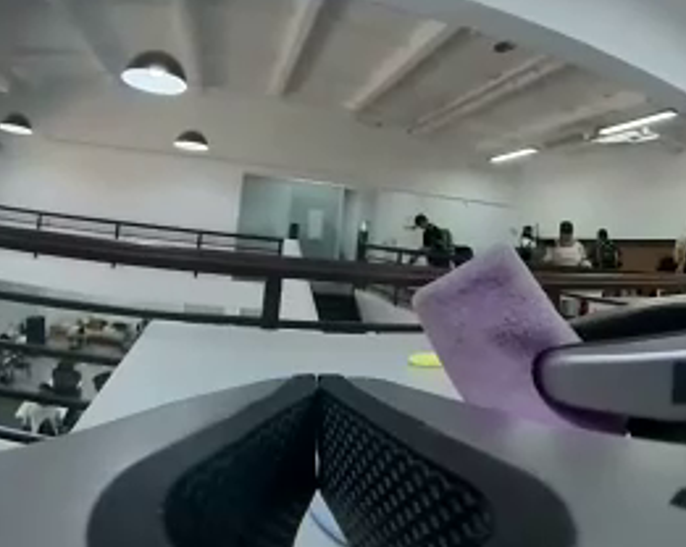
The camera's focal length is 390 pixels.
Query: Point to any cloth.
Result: column 495, row 327
